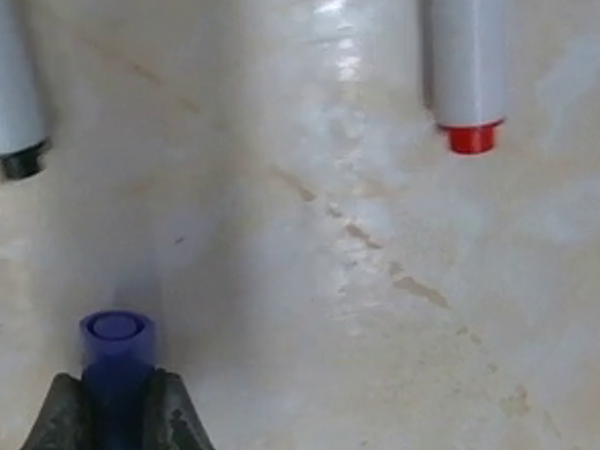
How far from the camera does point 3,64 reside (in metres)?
0.12

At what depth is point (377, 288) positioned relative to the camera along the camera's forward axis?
0.15 meters

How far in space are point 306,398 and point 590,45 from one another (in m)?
0.07

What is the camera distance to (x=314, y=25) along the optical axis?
132 mm

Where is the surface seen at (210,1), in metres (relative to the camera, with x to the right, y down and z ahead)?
(-0.013, -0.032, 0.129)

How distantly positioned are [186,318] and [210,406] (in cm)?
1.9

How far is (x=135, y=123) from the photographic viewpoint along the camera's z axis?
13.4 cm

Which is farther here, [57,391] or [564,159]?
[564,159]

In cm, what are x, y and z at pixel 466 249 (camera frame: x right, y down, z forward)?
(2.6, 0.4, 15.1)

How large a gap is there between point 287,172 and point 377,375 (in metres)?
0.04

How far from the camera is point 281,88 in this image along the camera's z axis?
13.6cm

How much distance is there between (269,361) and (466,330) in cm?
3.4

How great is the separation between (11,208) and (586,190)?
92mm

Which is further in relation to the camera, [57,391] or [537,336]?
[537,336]

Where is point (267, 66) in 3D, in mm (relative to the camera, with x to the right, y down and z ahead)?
(-5, -24, 134)

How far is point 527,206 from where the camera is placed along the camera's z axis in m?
0.15

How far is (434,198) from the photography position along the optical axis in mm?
146

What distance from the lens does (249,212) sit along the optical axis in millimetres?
143

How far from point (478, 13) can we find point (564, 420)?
0.08 m

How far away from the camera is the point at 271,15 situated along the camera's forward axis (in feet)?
0.43

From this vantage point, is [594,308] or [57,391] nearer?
[57,391]
